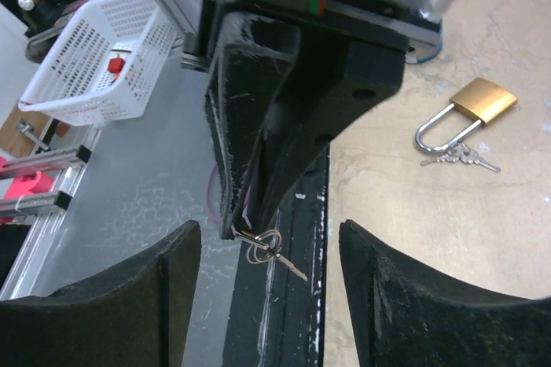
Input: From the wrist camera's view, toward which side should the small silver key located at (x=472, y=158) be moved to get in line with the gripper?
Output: left
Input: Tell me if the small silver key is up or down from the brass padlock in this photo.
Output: down
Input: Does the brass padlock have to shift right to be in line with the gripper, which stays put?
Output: no
